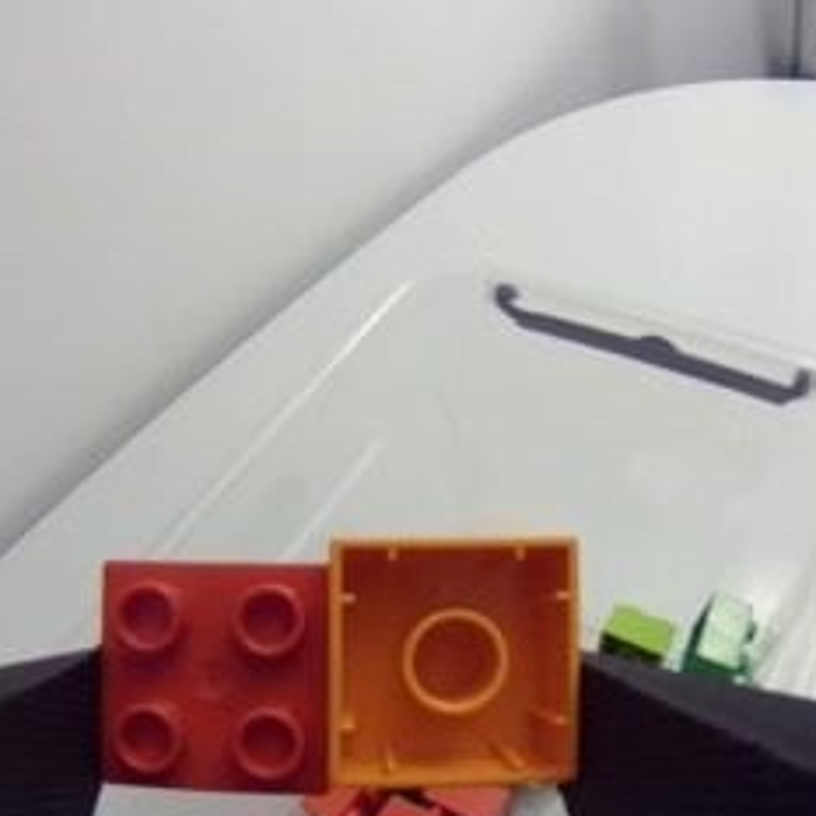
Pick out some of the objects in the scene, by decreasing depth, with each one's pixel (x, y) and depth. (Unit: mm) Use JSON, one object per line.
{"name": "green toy brick", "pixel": [628, 632], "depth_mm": 324}
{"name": "green toy brick", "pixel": [723, 632], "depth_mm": 281}

